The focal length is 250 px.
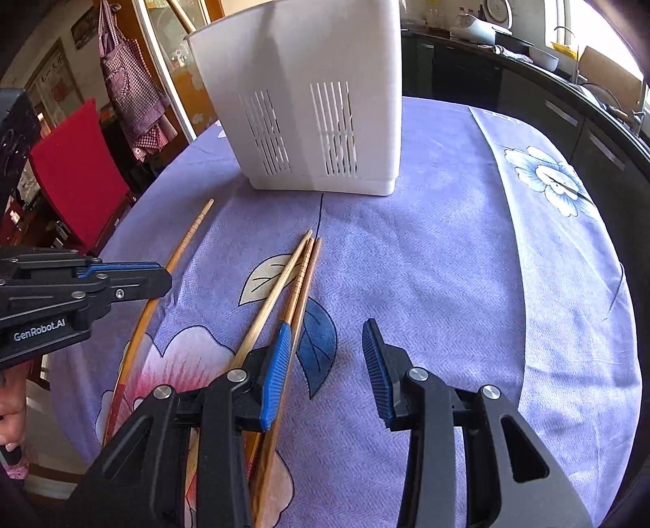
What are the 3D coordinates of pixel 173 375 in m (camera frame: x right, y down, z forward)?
(-0.098, 0.070, 0.132)

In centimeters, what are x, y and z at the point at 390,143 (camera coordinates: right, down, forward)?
(4.5, -8.2, 14.6)

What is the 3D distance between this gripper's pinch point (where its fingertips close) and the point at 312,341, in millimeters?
10

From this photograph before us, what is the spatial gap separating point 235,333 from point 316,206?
4.42 inches

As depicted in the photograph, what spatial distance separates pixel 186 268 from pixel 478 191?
25.4 cm

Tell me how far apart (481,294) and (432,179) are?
11.4 cm

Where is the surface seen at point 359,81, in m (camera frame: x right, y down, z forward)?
(0.021, -0.107, 0.113)

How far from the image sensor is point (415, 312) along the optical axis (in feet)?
0.442

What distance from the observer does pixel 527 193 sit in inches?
6.83

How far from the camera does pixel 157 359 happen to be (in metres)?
0.139

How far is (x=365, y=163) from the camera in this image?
0.543 feet

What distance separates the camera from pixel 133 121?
75.7cm

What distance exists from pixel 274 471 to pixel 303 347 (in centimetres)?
7.3

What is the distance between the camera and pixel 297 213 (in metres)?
0.193

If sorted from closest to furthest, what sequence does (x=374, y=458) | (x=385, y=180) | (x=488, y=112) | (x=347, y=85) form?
(x=374, y=458) → (x=347, y=85) → (x=385, y=180) → (x=488, y=112)

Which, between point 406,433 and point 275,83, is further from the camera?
point 275,83

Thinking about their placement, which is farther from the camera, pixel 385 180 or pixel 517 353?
pixel 385 180

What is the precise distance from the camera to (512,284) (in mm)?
130

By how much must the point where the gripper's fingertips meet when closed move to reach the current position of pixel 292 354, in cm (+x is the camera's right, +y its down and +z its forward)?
(-1.8, 1.1, 0.3)

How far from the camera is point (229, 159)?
27.2 centimetres

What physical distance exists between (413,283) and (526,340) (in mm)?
83

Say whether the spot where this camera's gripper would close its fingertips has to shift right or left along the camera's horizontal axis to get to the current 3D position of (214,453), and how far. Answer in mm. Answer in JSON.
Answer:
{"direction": "left", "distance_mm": 28}

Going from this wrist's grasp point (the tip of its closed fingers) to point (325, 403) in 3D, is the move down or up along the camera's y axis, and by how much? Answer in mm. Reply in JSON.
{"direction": "down", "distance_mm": 33}

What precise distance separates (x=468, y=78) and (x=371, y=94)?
3.571ft

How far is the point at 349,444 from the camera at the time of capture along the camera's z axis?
10.1 cm

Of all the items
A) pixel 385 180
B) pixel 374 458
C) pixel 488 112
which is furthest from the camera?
pixel 488 112
